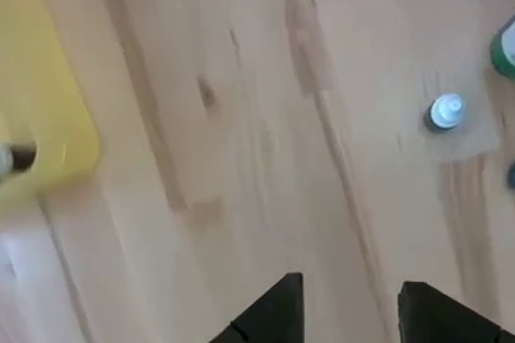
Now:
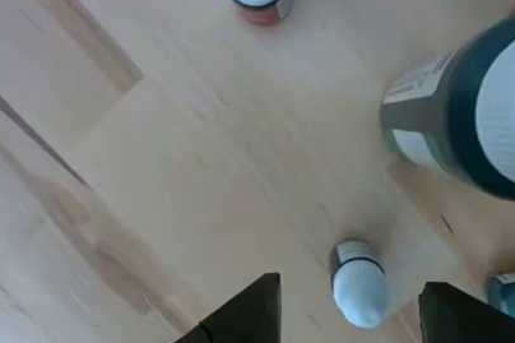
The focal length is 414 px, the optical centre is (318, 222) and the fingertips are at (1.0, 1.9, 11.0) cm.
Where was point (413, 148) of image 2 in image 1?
[512, 43]
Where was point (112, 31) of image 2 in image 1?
out of view
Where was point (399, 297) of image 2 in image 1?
[455, 154]
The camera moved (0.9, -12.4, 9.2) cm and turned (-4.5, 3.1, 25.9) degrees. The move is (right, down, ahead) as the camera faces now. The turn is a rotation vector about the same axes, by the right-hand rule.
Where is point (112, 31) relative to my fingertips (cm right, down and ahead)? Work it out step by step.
Match in image 1: out of view, so can't triangulate
Depth ~ 14.0 cm
Right of the camera = (x - centre x) * depth / focal length = (112 - 318) * 14.0 / 414 = -7.0 cm
Down from the camera = (y - centre y) * depth / focal length = (31 - 222) * 14.0 / 414 = -6.5 cm
From the fingertips = (right, down, depth) - fingertips = (-7.0, -6.5, 14.0) - (1.0, 1.9, 11.0) = (-8.0, -8.4, 3.0) cm
If I closed now, would that point be between the fingertips? no
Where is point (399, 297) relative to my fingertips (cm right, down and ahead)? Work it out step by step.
Match in image 1: (455, 154)
Lens distortion: small
With the camera's turn undone = (455, 154) rotated by (4.5, -3.1, -25.9) degrees = (383, 74)
Disparity in y = 74 - 297 = -223 px
Pixels from centre = 74 - 222 = -148 px
Depth = (focal length * move down - pixels from centre * move ahead) / disparity = (414 * (-12.4) - (-148) * 9.2) / (-223) = (-5133.6 - (-1361.6)) / (-223) = -3772 / (-223) = 16.9 cm
Right of the camera = (x - centre x) * depth / focal length = (399 - 318) * 16.9 / 414 = 3.3 cm
Down from the camera = (y - centre y) * depth / focal length = (297 - 222) * 16.9 / 414 = 3.1 cm
From the fingertips = (right, down, depth) - fingertips = (3.3, 3.1, 16.9) - (1.0, 1.9, 11.0) = (2.3, 1.2, 5.9) cm
If I closed now, would that point be between the fingertips? no
